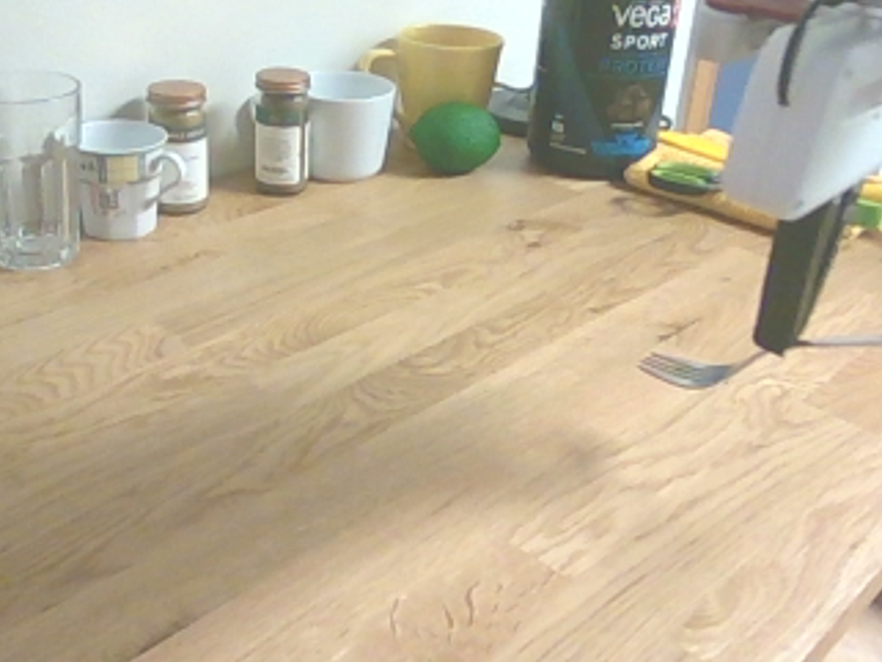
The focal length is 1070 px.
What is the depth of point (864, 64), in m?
0.443
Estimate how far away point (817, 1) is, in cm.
42.2
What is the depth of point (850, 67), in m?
0.431
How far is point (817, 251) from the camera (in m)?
0.525
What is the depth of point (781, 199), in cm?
44.8
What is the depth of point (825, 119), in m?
0.433
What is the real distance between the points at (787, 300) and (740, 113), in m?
0.141
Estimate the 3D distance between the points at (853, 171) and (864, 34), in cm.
7.8
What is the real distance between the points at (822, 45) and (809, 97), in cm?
2.1
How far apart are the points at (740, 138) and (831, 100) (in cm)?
3.8
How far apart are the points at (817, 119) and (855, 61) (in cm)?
2.9
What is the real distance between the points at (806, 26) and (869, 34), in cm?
3.9
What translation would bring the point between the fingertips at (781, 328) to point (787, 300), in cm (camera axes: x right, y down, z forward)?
-0.4, -1.5, -1.7
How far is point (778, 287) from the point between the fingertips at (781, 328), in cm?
2.9
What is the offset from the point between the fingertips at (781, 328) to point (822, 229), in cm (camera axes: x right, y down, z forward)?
0.1, -5.1, -4.7
